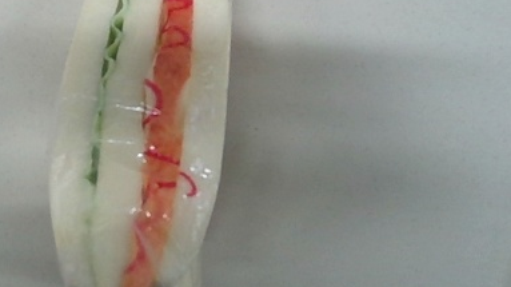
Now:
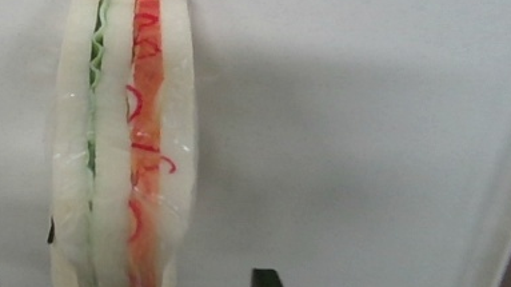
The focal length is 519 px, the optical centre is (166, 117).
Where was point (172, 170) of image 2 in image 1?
moved
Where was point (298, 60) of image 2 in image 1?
[330, 39]
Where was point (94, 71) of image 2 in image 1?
[108, 61]
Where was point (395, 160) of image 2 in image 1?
[440, 145]
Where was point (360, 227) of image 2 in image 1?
[404, 219]
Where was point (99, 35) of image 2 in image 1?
[119, 18]
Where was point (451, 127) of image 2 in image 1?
[501, 105]
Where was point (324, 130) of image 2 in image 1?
[361, 114]
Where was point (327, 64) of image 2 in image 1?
[362, 42]
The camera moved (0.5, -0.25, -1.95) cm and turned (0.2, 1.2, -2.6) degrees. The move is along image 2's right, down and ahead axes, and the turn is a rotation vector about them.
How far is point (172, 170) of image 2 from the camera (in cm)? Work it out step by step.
Match in image 1: it moved, so can't triangulate
Depth by eye ≈ 16.9 cm
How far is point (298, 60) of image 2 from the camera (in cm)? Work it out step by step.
Match in image 1: (330, 39)
Lens distortion: small
With the camera's turn undone = (330, 39) rotated by (-0.2, -1.2, 2.6) degrees = (321, 49)
Disparity in x = 321 − 298 = 23 px
Pixels from centre = 321 − 166 = 155 px
Depth = (focal length × move right − pixels from centre × move ahead) / disparity = (519 × 0.5 − 155 × (-1.95)) / 23 = (259.5 − (-302.25)) / 23 = 561.75 / 23 = 24.4 cm
